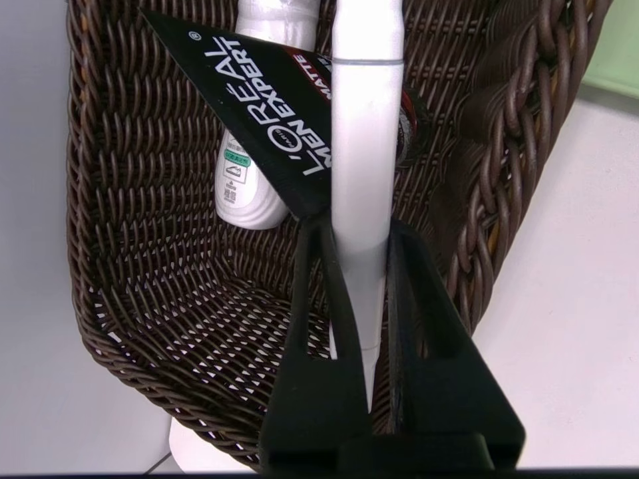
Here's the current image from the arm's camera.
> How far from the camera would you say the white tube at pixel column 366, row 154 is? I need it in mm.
134 mm
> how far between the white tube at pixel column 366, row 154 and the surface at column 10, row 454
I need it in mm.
292 mm
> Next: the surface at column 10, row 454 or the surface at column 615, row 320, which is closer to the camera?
the surface at column 615, row 320
